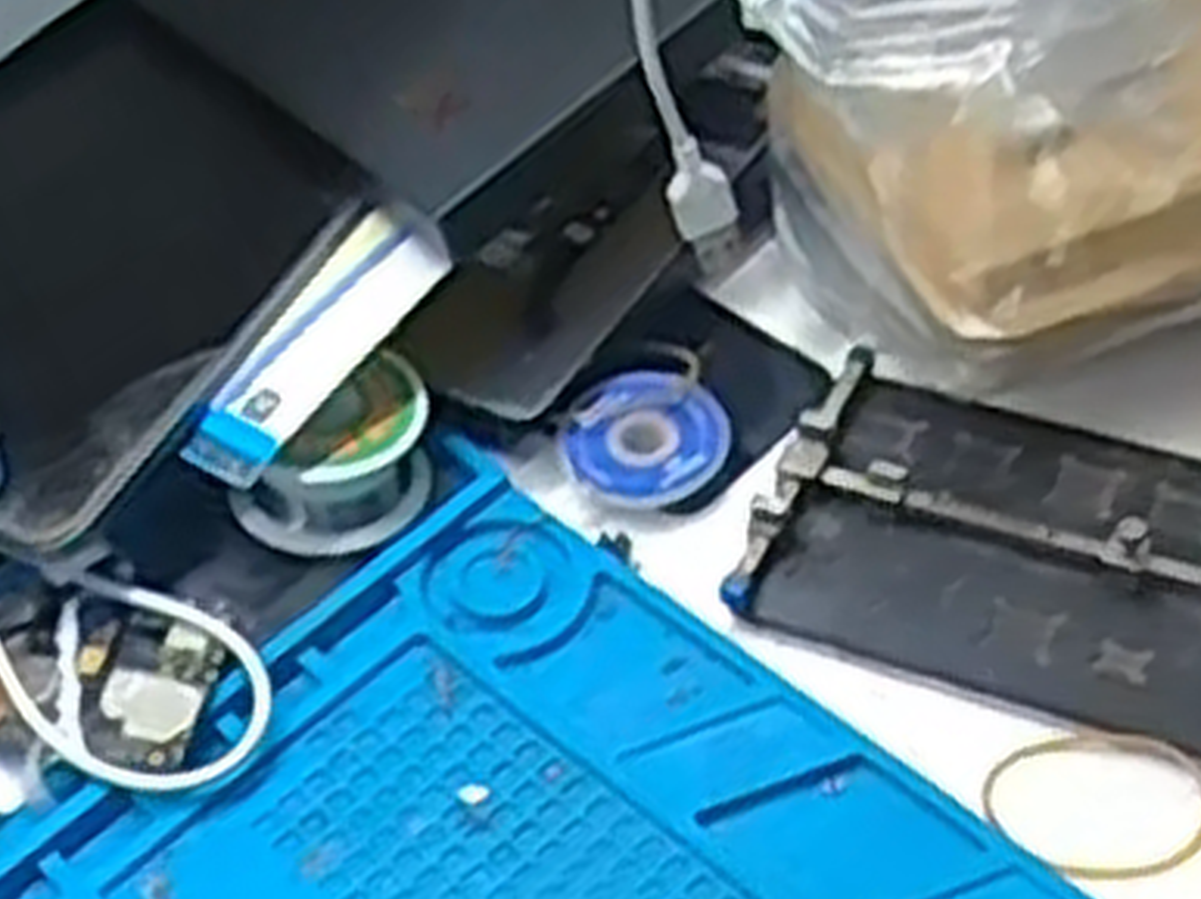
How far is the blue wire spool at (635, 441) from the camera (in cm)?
53.1
